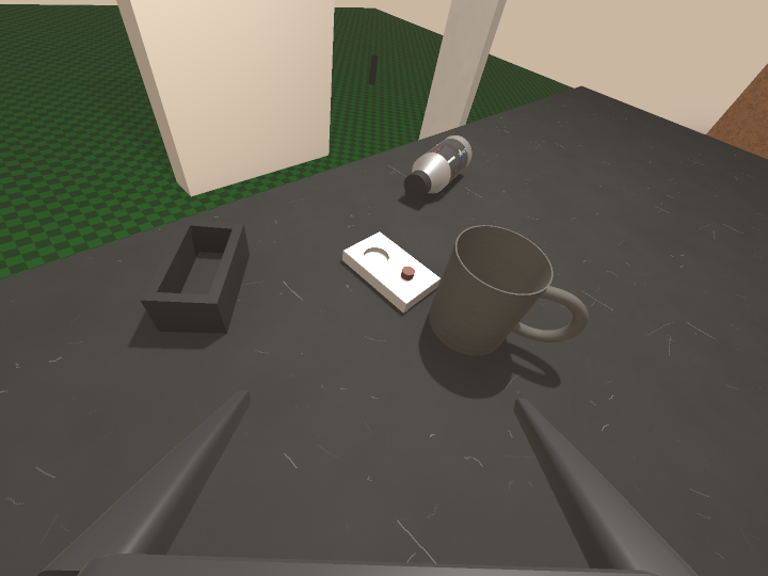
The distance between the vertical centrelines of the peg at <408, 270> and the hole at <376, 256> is 3.6 cm.
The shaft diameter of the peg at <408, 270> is 1.2 cm.
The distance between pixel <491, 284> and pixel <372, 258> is 11.3 cm.
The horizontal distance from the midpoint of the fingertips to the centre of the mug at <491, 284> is 15.7 cm.
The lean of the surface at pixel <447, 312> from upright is 1°.
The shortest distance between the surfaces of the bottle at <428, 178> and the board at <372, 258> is 8.6 cm.
